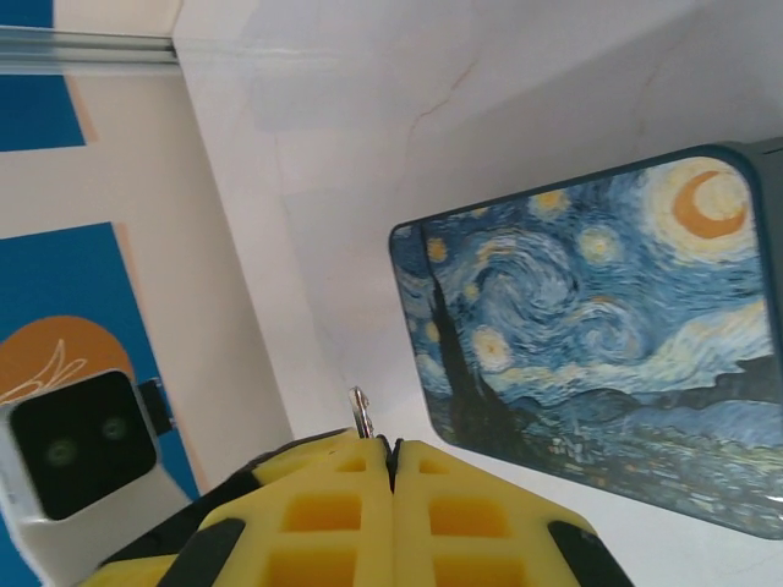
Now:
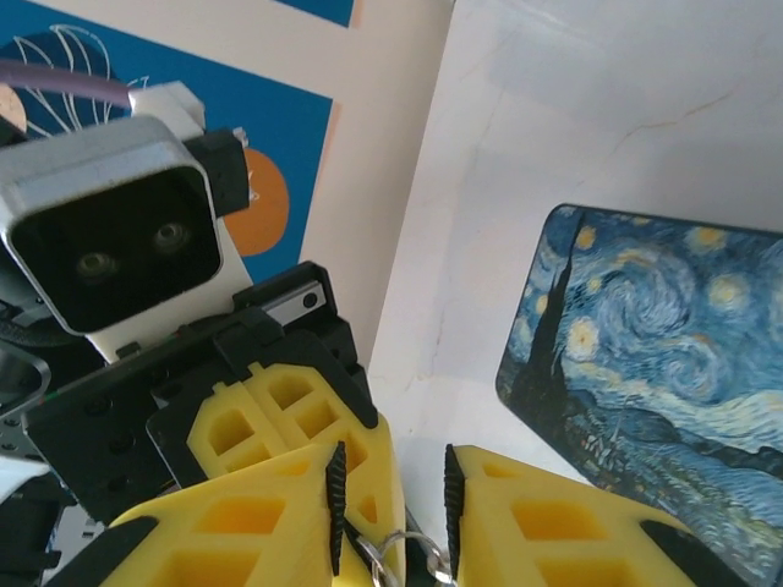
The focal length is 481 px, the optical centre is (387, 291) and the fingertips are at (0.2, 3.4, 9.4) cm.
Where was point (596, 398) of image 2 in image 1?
[537, 399]
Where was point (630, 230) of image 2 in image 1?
[474, 225]
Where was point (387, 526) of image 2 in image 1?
out of view
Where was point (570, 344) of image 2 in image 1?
[482, 358]
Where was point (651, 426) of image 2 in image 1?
[605, 403]
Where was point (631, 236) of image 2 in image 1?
[479, 230]
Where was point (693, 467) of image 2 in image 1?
[666, 425]
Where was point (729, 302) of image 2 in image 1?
[606, 254]
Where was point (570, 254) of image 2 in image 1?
[431, 272]
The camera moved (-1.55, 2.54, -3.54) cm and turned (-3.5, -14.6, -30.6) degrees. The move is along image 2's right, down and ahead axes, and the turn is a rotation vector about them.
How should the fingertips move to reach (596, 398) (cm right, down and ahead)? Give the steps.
Match in image 1: (537, 399)
Lens distortion: small
Without the rotation = (537, 399) rotated by (3.5, 14.6, 30.6) degrees = (597, 479)
Shift in y = 479 − 398 = 81 px
Pixels from centre = 479 − 291 = 188 px
Depth = (focal length × move down − pixels from centre × move ahead) / shift = (481 × 2.54 − 188 × (-3.54)) / 81 = (1221.74 − (-665.52)) / 81 = 1887.26 / 81 = 23.3 cm
Right of the camera = (x − centre x) × depth / focal length = (596 − 387) × 23.3 / 481 = 10.1 cm
Down from the camera = (y − centre y) × depth / focal length = (398 − 291) × 23.3 / 481 = 5.2 cm
Offset = (right, down, depth) − fingertips = (10.1, 5.2, 23.3) − (0.2, 3.4, 9.4) = (9.9, 1.8, 13.9) cm
Would closing now pinch that exact spot? no
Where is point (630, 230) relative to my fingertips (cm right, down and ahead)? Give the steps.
Match in image 1: (474, 225)
Lens distortion: small
Without the rotation = (474, 225) rotated by (3.5, 14.6, 30.6) degrees = (638, 282)
Shift in y = 282 − 230 = 52 px
Pixels from centre = 282 − 291 = -9 px
Depth = (focal length × move down − pixels from centre × move ahead) / shift = (481 × 2.54 − (-9) × (-3.54)) / 52 = (1221.74 − 31.86) / 52 = 1189.88 / 52 = 22.9 cm
Right of the camera = (x − centre x) × depth / focal length = (630 − 387) × 22.9 / 481 = 11.6 cm
Down from the camera = (y − centre y) × depth / focal length = (230 − 291) × 22.9 / 481 = -2.9 cm
Offset = (right, down, depth) − fingertips = (11.6, -2.9, 22.9) − (0.2, 3.4, 9.4) = (11.4, -6.3, 13.5) cm
Would closing now pinch that exact spot? no
